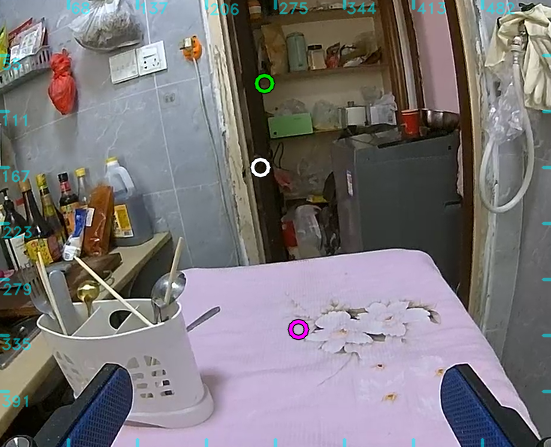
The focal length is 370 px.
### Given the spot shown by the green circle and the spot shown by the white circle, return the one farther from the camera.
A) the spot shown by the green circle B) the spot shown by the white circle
A

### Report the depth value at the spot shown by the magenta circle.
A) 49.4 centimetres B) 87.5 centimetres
A

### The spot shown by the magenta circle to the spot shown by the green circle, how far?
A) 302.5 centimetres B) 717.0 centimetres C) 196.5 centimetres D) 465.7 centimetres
C

